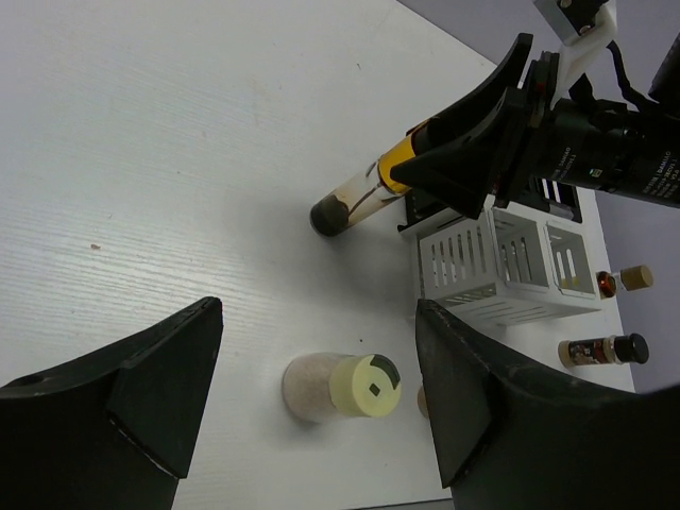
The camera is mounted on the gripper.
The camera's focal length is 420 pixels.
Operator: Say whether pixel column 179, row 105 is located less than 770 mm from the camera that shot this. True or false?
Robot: True.
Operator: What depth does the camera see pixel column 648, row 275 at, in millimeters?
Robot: About 518 mm.
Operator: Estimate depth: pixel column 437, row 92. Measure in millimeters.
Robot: About 646 mm.
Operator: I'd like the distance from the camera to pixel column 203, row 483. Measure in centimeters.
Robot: About 33.3 cm.
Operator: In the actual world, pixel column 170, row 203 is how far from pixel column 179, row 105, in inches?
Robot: About 4.2 in.
